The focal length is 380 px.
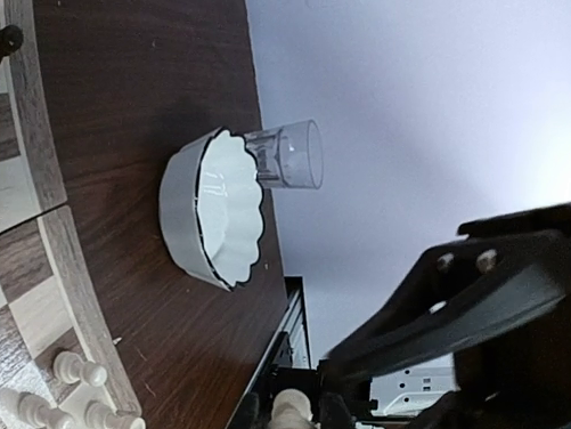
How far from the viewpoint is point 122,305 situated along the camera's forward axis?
245mm

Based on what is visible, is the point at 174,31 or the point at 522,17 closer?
the point at 174,31

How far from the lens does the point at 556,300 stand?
0.313ft

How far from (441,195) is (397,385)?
0.30 meters

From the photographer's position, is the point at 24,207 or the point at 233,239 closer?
the point at 24,207

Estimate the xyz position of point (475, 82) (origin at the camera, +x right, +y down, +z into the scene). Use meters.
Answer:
(0.282, -0.195, 0.500)

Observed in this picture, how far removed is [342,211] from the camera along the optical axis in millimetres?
610

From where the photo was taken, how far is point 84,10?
0.21m

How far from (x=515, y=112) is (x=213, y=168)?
17.84 inches

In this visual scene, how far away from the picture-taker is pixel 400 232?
0.60 m

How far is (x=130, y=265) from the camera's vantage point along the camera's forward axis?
25.7cm

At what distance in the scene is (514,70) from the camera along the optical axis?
477 mm

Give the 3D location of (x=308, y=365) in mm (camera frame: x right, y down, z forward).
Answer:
(45, 297, 717)

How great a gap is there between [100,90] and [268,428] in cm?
23.2

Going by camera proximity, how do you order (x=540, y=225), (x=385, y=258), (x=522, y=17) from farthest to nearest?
(x=385, y=258)
(x=522, y=17)
(x=540, y=225)

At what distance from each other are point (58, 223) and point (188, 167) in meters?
0.13

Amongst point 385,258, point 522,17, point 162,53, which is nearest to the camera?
point 162,53

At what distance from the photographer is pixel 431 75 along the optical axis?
51.4 centimetres

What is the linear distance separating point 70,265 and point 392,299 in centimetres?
15.3

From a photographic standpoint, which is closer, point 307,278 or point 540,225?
point 540,225

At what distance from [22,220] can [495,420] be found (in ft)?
0.71

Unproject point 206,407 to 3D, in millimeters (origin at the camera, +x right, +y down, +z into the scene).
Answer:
(-78, 190, 341)

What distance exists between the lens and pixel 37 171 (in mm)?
155
